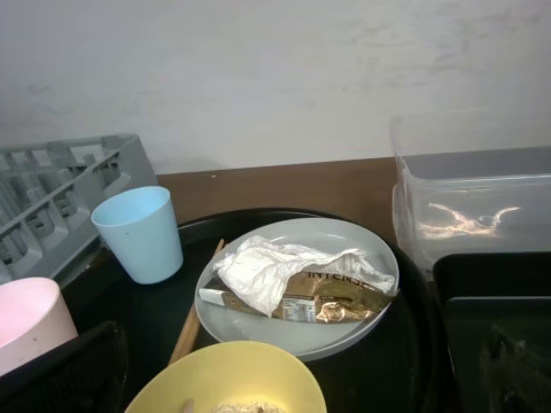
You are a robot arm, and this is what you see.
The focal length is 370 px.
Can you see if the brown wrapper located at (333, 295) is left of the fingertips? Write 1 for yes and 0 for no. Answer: 0
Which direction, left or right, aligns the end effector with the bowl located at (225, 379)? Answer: left
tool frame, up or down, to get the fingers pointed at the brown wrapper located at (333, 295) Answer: down
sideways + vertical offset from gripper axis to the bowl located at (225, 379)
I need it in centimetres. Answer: 5.3 cm left; 14.1 cm down
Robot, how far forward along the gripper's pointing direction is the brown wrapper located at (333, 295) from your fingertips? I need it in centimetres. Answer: about 17.9 cm
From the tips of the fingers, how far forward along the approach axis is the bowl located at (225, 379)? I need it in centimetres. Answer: about 10.8 cm
